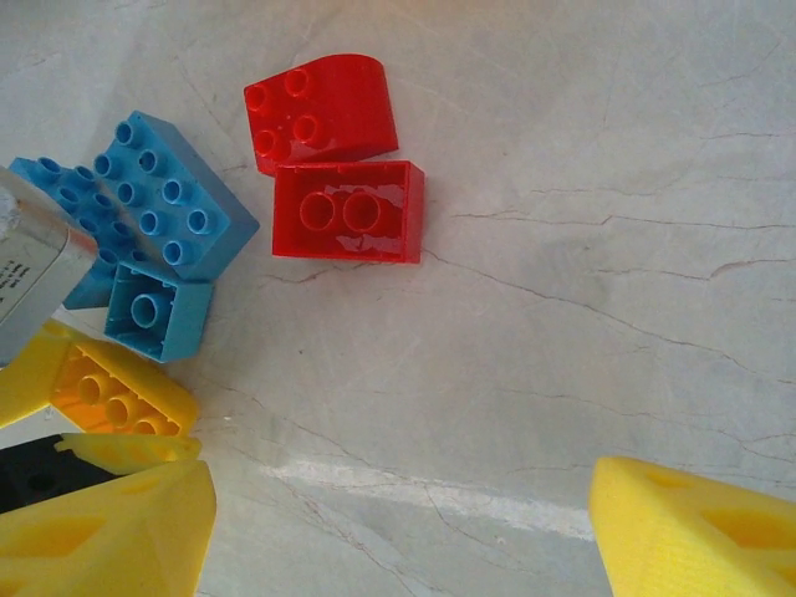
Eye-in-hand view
To make the long blue lego near x=180, y=204 bump the red lego near x=325, y=111 by a sideways shove, should the shove go rightward or leftward, as the camera sees it?
Rightward

From the camera's viewpoint, should the red lego near x=325, y=111 be moved left or right to close the sideways gap to the long blue lego near x=180, y=204?
Left

With the picture turned half a revolution, where would the small blue lego near x=156, y=310 lie relative to the gripper, right or left?
Right

Viewed upside down, would the small blue lego near x=156, y=310 look higher in the photo than the red lego near x=325, y=111?
Yes

